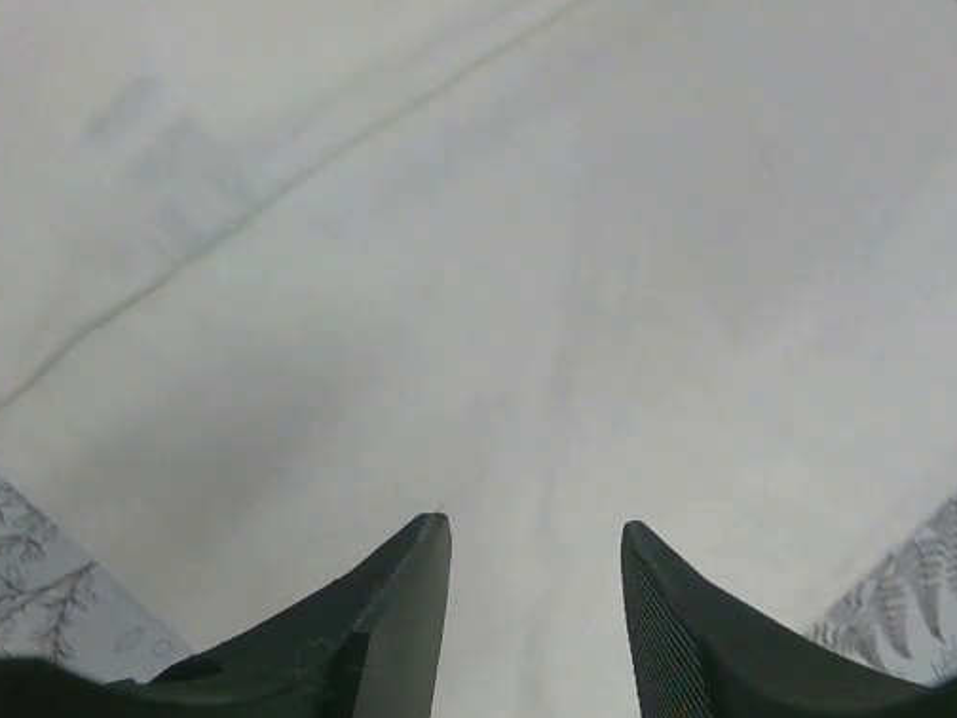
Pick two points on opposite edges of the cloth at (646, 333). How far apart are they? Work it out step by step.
Actual span ≈ 26.0 cm
Edge pixels: (422, 103), (871, 564)
Span in pixels = √((871 − 422)² + (564 − 103)²) = 644 px
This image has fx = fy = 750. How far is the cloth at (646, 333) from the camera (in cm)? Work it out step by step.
Depth = focal length × actual span / span in pixels = 750 × 26.0 / 644 = 30.3 cm
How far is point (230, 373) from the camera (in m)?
0.25
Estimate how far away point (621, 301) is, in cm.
27.6
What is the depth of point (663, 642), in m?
0.10
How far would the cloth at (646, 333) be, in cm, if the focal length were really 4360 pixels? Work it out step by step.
Depth = focal length × actual span / span in pixels = 4360 × 26.0 / 644 = 176.0 cm
